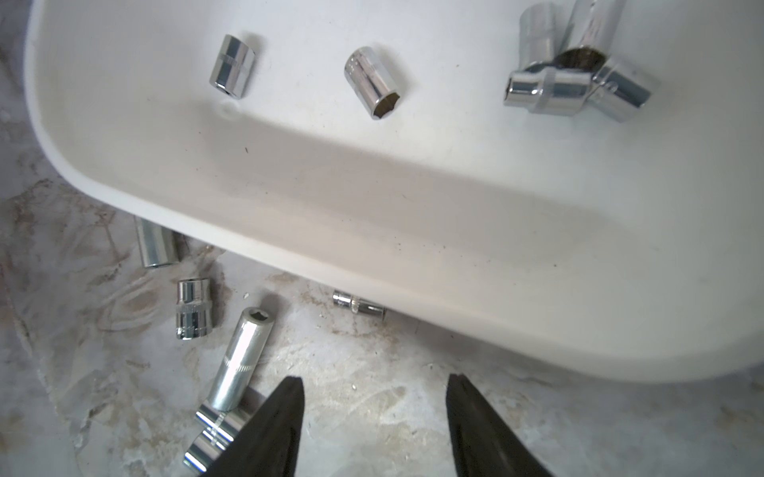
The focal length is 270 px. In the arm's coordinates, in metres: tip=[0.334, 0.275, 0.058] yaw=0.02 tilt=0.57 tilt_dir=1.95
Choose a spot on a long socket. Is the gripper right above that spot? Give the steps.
Long socket: at (242, 359)
Where the gripper would land: (396, 349)
Gap right in the image ≈ -0.077 m
Gap up in the image ≈ -0.005 m
Image right, in the arm's axes = (cos(yaw), sin(yaw)) = (cos(0.02), sin(0.02)) = (1.000, 0.020)
Image up, in the arm's axes = (-sin(yaw), cos(yaw)) = (-0.020, 1.000)
Move = gap right * image right + gap up * image up = -0.077 * (1.000, 0.020) + (-0.005) * (-0.020, 1.000) = (-0.077, -0.007) m
New position = tip + move = (0.334, 0.275) + (-0.077, -0.007) = (0.257, 0.268) m
Length of the move = sqrt((-0.077)^2 + (-0.007)^2) = 0.077 m
Lined up (within 0.02 m)? 0.077 >= 0.02, so no
